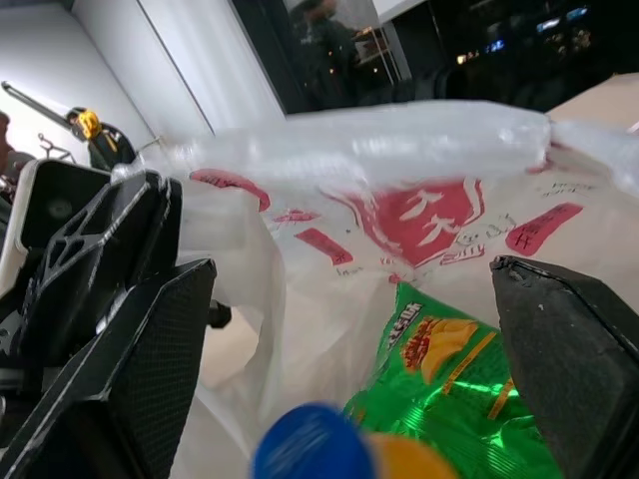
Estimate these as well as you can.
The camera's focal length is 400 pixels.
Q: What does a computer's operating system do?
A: It manages the computer's hardware and lets other programs run.
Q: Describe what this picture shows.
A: A gripper with black jaws reaches into a printed plastic bag that holds a packaged snack and some brightly coloured items.
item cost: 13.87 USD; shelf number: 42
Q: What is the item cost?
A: 13.87 USD
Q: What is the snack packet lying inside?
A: A white plastic bag
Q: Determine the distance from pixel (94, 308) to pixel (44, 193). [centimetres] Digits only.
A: 8.2
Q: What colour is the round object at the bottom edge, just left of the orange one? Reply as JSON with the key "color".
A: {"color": "blue"}
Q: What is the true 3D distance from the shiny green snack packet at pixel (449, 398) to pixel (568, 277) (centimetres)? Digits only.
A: 9.6
